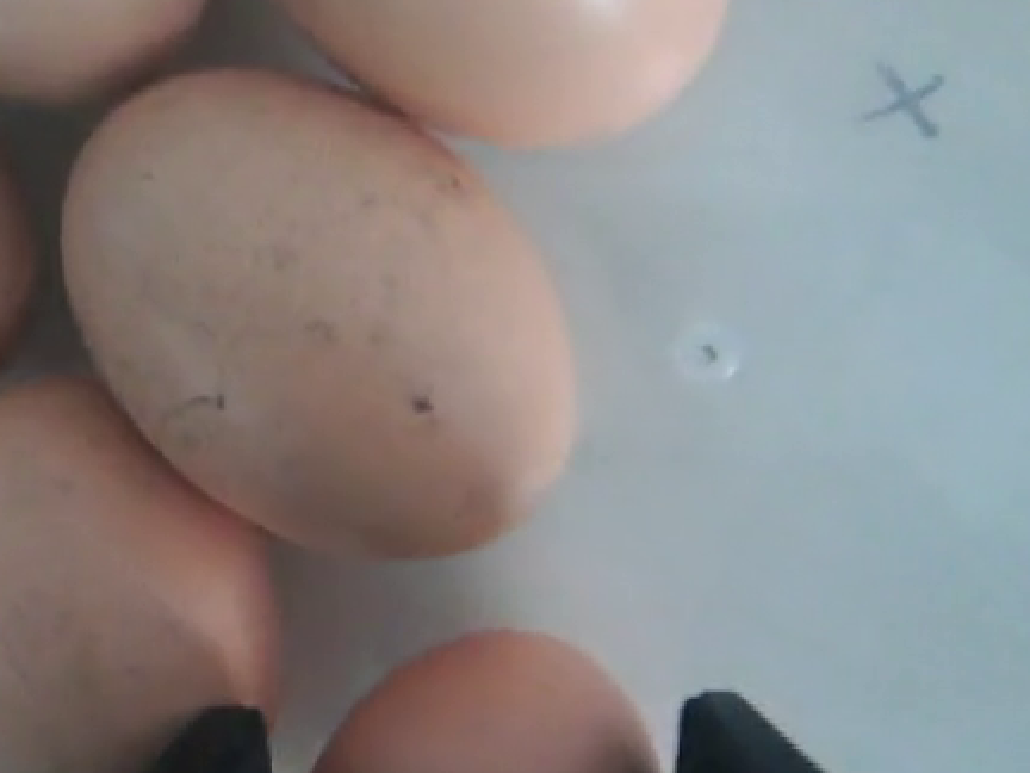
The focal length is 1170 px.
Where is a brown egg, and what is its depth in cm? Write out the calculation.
Position in the image: (313, 306)
Edge pixels: (82, 158), (557, 474)
Span in pixels = √((557 - 82)² + (474 - 158)²) = 571 px
Real span ≈ 5.5 cm
Distance = focal length · real span / span in pixels = 1170 · 5.5 / 571 = 11.3 cm
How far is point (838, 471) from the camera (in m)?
0.14
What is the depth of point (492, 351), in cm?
10.7
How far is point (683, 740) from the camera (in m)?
0.11
